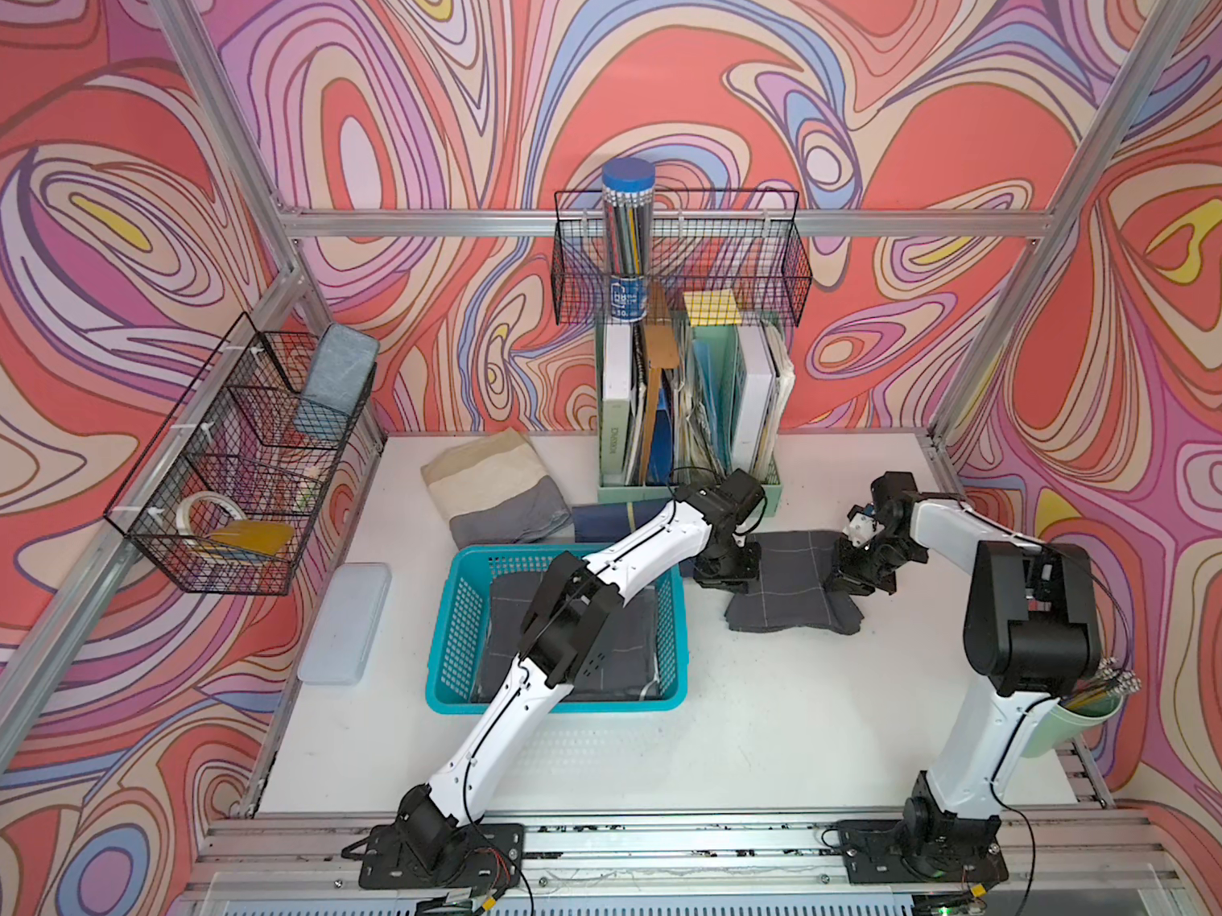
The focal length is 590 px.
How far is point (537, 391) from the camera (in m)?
1.187
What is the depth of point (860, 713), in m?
0.883
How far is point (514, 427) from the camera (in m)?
1.216
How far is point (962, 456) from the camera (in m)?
1.207
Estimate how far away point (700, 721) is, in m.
0.865
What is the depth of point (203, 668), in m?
0.774
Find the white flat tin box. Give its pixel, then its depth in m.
(338, 648), 0.913 m
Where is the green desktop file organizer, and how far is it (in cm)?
(687, 399), 95.6 cm
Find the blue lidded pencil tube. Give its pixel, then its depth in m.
(627, 234), 0.766 m
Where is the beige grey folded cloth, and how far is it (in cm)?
(497, 488), 112.3 cm
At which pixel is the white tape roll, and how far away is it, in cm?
(183, 515), 66.9 cm
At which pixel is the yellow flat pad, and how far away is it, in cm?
(263, 537), 68.6 cm
